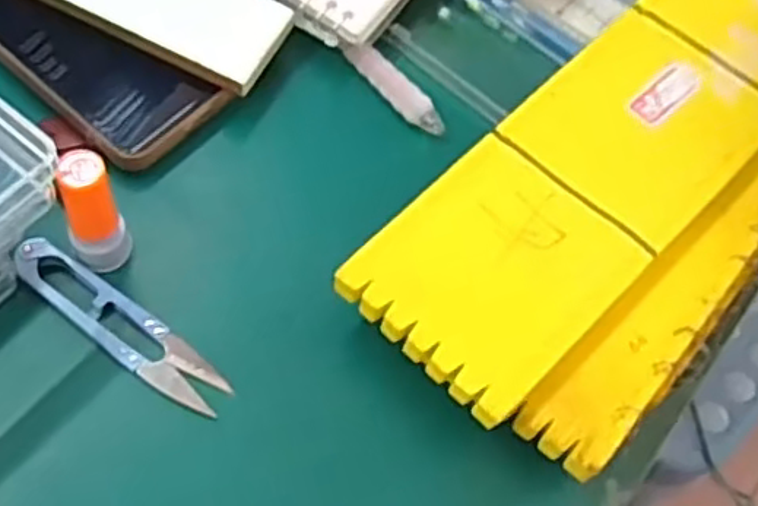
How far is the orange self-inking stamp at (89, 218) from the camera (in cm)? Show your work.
Endpoints: (70, 150), (112, 272)
Real size ≈ 5.0 cm
Size in the image = √((112 − 70)² + (272 − 150)²) = 129 px
Focal length ≈ 840 px
Distance = focal length × real size / size in the image = 840 × 5.0 / 129 = 32.6 cm
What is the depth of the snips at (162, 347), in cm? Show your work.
Endpoints: (14, 259), (216, 415)
Real size ≈ 10.1 cm
Size in the image = √((216 − 14)² + (415 − 259)²) = 255 px
Distance = focal length × real size / size in the image = 840 × 10.1 / 255 = 33.3 cm
